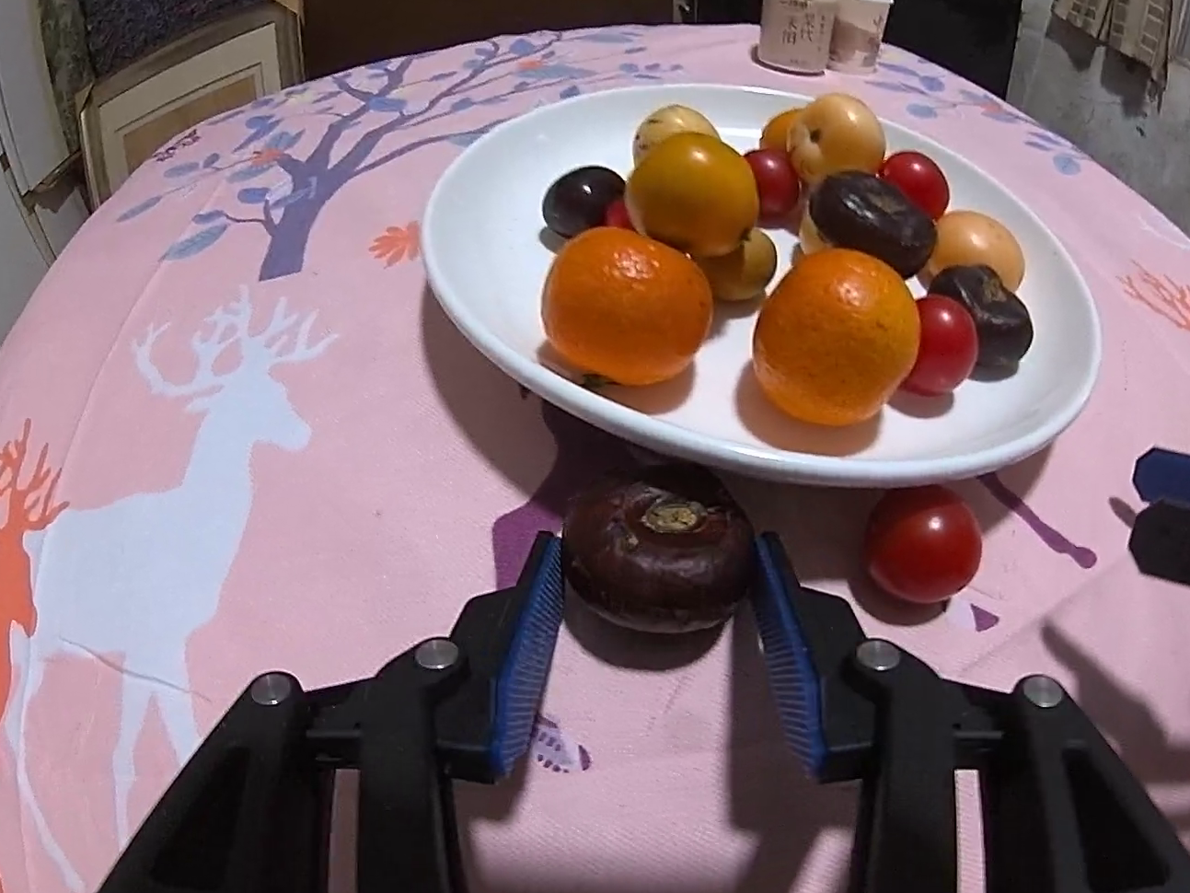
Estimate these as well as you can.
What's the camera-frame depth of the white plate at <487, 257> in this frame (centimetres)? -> around 19 cm
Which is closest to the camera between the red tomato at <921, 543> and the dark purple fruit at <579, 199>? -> the red tomato
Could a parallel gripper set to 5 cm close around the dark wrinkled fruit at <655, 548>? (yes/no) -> yes
